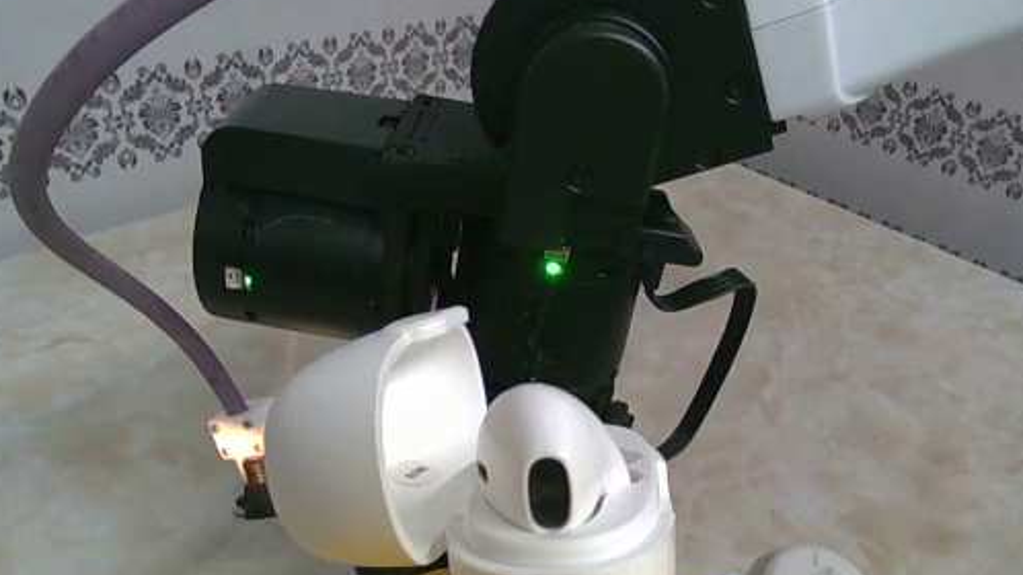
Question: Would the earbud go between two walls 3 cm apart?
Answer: Yep

